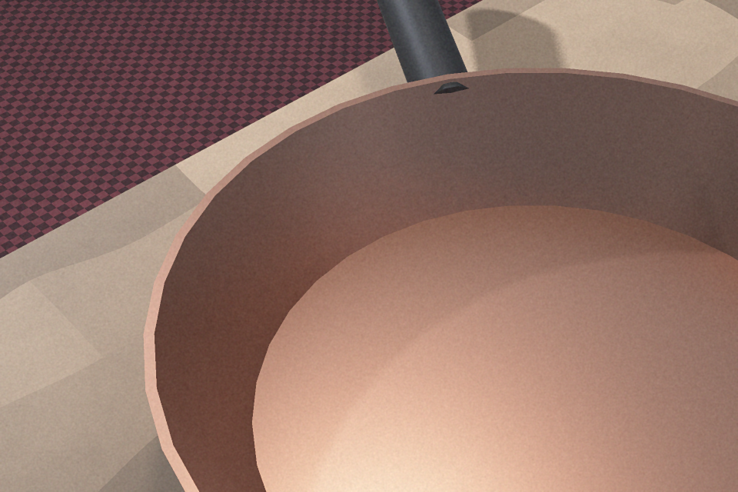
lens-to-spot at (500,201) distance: 17.5 in
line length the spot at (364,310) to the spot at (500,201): 2.8 in
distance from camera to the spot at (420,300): 16.2 in
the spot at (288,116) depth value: 19.5 in
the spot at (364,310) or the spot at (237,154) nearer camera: the spot at (364,310)
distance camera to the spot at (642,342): 15.6 in
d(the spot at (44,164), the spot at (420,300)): 49.2 in
